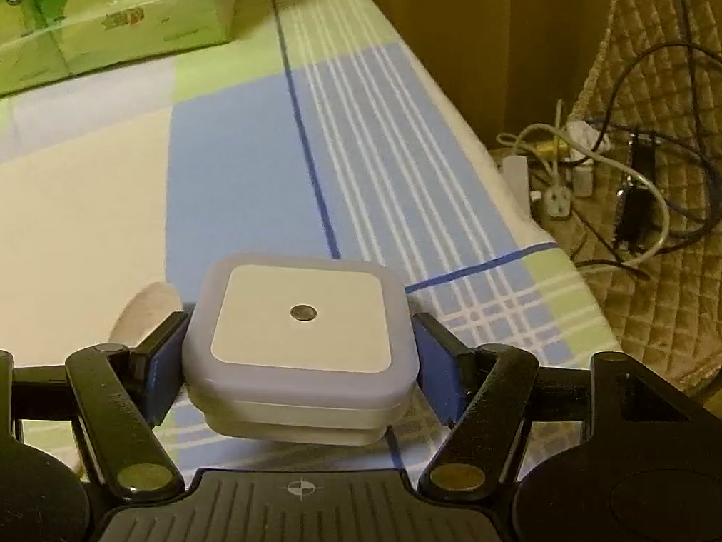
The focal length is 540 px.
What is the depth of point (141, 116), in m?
0.325
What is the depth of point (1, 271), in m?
0.255
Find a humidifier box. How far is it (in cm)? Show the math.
Position in the image: (295, 350)
Endpoints: (184, 342), (417, 358)
Size in the image = √((417 − 184)² + (358 − 342)²) = 234 px
Actual size ≈ 5.3 cm
Distance = focal length × actual size / size in the image = 540 × 5.3 / 234 = 12.2 cm
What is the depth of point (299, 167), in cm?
26.6
